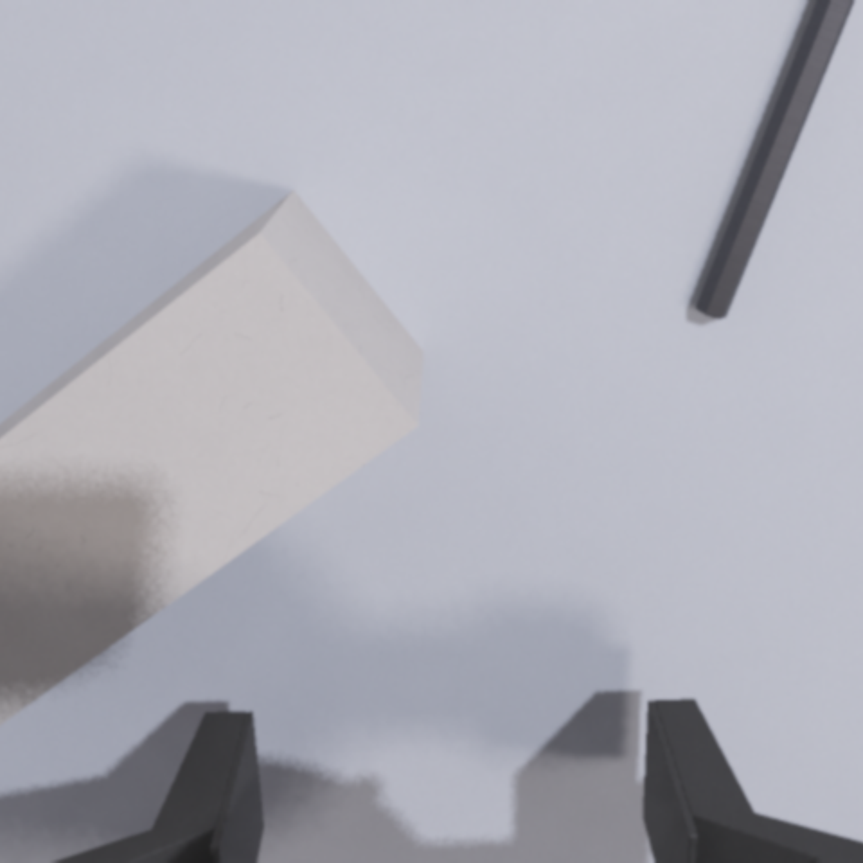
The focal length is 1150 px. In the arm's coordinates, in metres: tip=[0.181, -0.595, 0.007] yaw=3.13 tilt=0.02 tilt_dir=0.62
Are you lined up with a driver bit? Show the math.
Driver bit: at (774, 155)
Spot straight below the gripper: (451, 711)
Gap right in the picture ~ 0.042 m
Gap up in the picture ~ 0.083 m
Picture right, in the arm's axes = (cos(yaw), sin(yaw)) = (cos(3.13), sin(3.13)) = (-1.000, 0.012)
Picture up, in the arm's axes = (-sin(yaw), cos(yaw)) = (-0.012, -1.000)
Move = gap right * picture right + gap up * picture up = 0.042 * (-1.000, 0.012) + 0.083 * (-0.012, -1.000) = (-0.043, -0.082) m
Target = tip + move = (0.181, -0.595) + (-0.043, -0.082) = (0.138, -0.677) m
Distance to move = sqrt((-0.043)**2 + (-0.082)**2) = 0.093 m
Lined up (within 0.02 m)? 0.093 >= 0.02, so no
